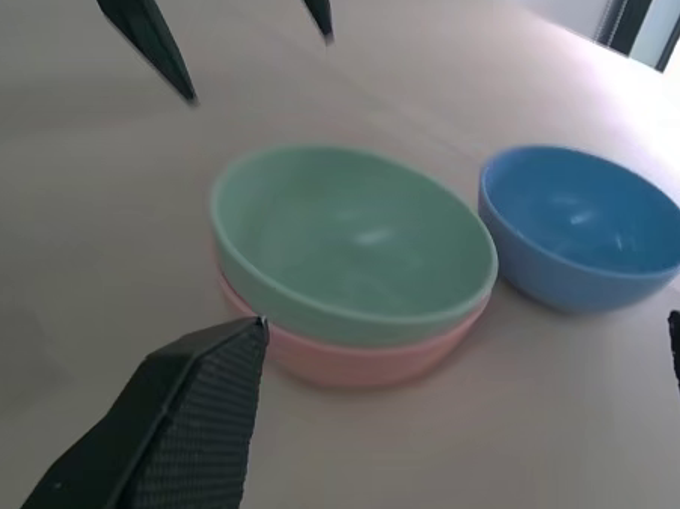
Relative to the camera, the blue bowl located at (590,240) sits at a depth of 38.0 centimetres.
The blue bowl located at (590,240) measures 11.8 centimetres across.
From the viewpoint of this photo, the pink bowl located at (327,365) is 25.2 centimetres away.
From the green bowl located at (341,244) to the blue bowl located at (590,240) it is 16.2 centimetres.
